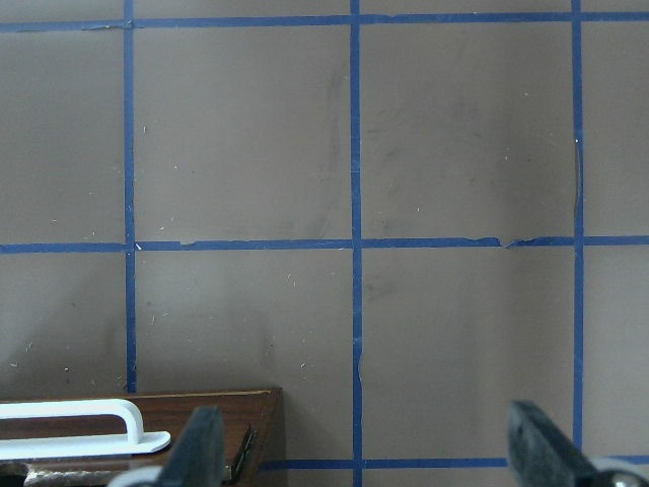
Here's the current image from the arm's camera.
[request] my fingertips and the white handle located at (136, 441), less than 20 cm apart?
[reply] No
